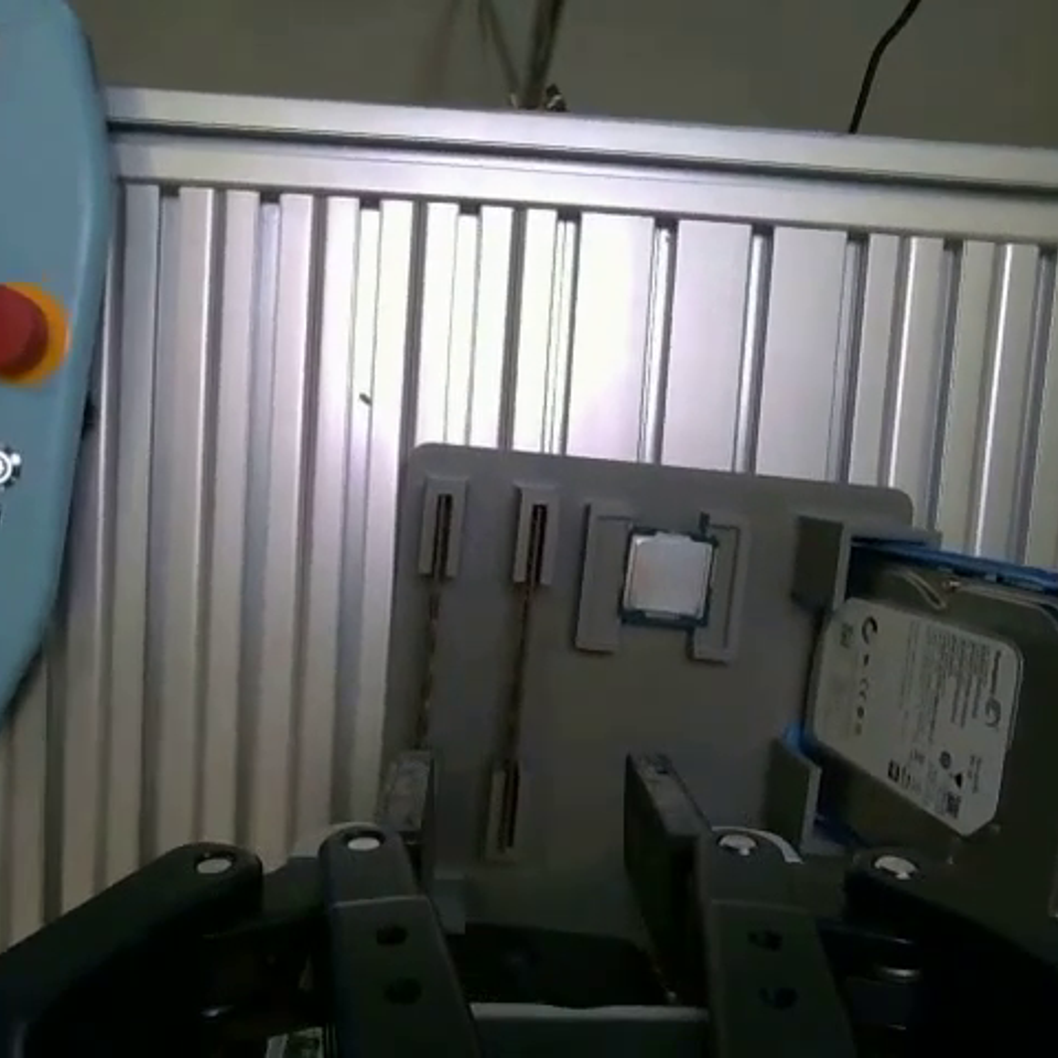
Question: Suppose the silver hard drive gets carried past the square processor chip @ (664,574) to its far side. Would it go left or right across the image?
a: right b: left
Answer: b

Question: A person stands across from the camera looking straight at it. To that person, is the silver hard drive on the left or right side of the ram?
a: right b: left
Answer: b

